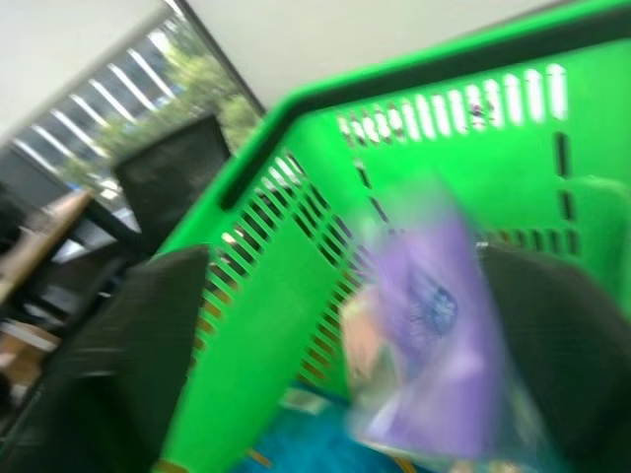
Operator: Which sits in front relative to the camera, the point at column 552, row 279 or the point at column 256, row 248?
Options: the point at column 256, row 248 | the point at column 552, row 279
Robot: the point at column 552, row 279
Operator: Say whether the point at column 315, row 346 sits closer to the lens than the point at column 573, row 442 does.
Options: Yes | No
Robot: No
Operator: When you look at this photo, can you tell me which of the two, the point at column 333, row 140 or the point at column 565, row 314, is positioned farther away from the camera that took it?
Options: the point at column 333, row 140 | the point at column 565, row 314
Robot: the point at column 333, row 140
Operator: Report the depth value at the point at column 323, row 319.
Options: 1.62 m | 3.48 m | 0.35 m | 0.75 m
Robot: 0.35 m
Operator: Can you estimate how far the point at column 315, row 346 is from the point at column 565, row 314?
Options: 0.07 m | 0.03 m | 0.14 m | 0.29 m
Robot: 0.29 m
